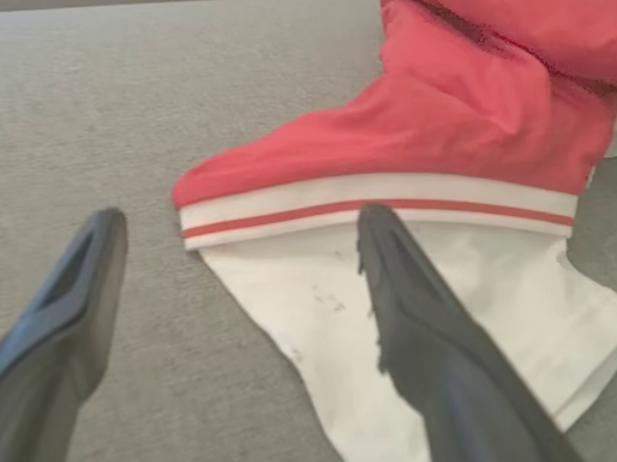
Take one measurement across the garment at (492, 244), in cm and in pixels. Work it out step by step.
Actual span ≈ 13.5 cm
Endpoints: (352, 100), (616, 371)
Span in the image = sqrt((616 - 352)^2 + (371 - 100)^2) = 378 px
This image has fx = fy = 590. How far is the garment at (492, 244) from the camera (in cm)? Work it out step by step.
Distance from the camera = focal length * actual span / span in the image = 590 * 13.5 / 378 = 21.1 cm
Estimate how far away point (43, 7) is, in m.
0.542
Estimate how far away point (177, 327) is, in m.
0.198
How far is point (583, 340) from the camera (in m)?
0.204
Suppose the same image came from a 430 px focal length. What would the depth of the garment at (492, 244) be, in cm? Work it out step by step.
Distance from the camera = focal length * actual span / span in the image = 430 * 13.5 / 378 = 15.4 cm
